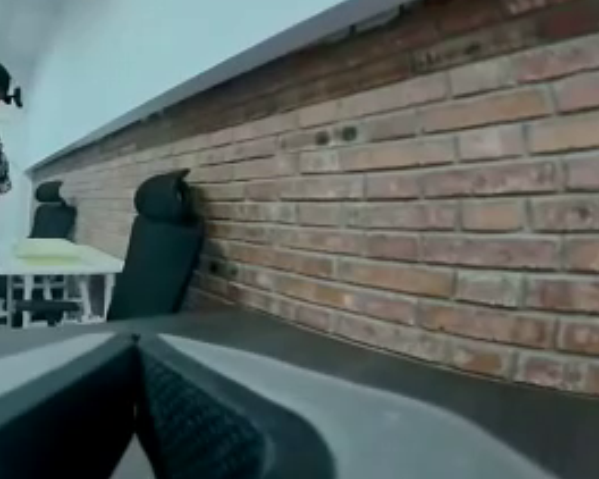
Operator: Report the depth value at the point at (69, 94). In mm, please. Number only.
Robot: 1872
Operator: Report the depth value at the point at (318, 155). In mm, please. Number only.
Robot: 856
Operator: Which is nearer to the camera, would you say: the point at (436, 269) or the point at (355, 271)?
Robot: point at (436, 269)
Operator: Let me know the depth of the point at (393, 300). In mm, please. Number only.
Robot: 757
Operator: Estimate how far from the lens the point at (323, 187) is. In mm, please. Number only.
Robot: 853
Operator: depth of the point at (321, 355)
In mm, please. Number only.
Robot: 722
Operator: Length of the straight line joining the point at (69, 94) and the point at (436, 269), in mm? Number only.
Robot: 2415
